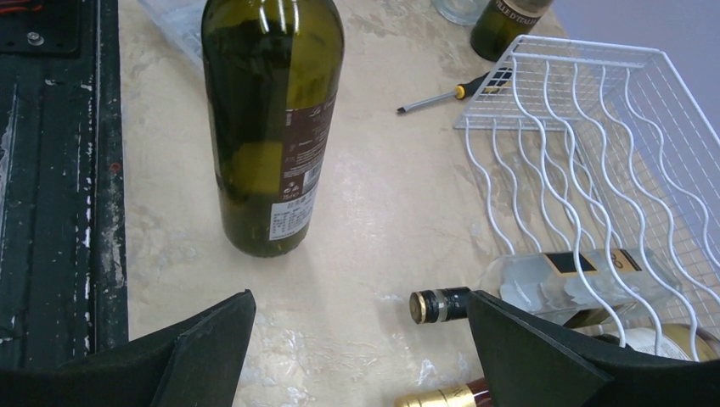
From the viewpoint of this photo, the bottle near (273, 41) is 16.8 cm away.
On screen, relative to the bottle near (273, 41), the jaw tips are lower.
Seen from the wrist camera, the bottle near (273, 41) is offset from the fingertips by 3.9 cm to the left.
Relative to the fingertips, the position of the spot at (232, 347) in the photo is lower.
